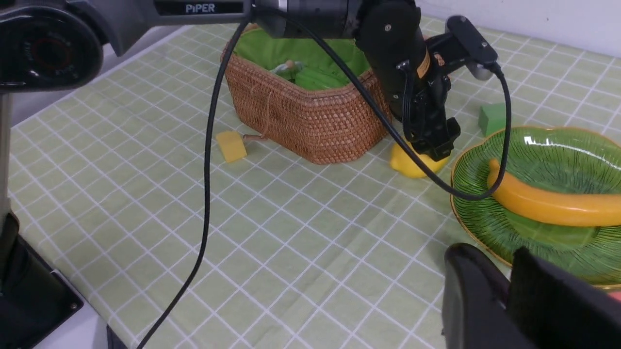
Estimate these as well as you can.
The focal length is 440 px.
> From where this photo was taken, how far away is pixel (488, 125)? Reply in plain English.
Depth: 65.6 cm.
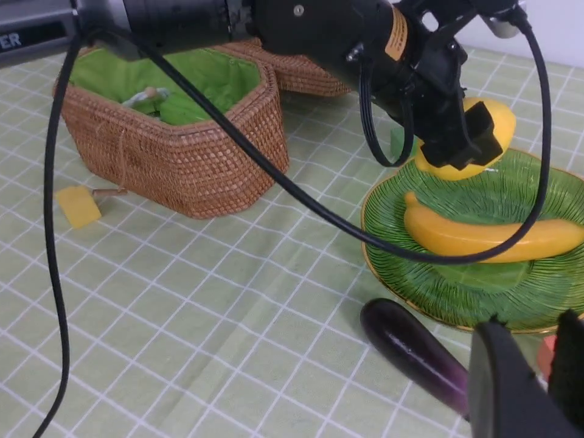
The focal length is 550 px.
> From where this photo was taken, how far away is pixel (43, 294)? Reply in plain English.
Depth: 61.0 cm.
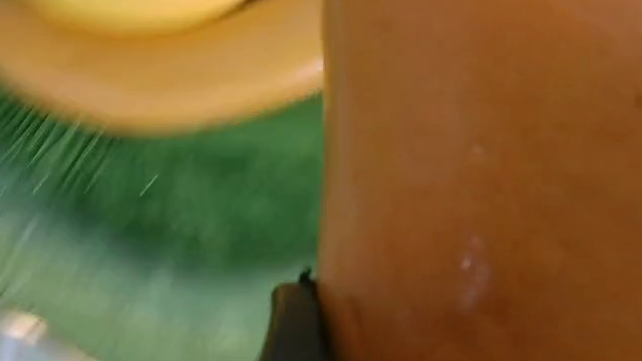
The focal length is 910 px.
> From where this photo was taken, how far away is pixel (122, 38)? Reply in plain English.
Depth: 25.6 cm.
